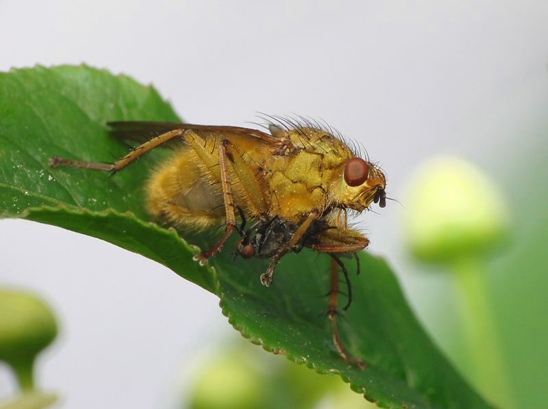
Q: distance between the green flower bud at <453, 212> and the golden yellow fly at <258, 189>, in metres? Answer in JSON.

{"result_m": 0.016}

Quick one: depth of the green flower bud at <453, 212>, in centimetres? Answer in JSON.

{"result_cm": 6.7}

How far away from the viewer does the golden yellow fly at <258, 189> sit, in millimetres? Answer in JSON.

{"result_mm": 53}

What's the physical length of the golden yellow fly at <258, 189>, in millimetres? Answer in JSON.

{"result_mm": 12}

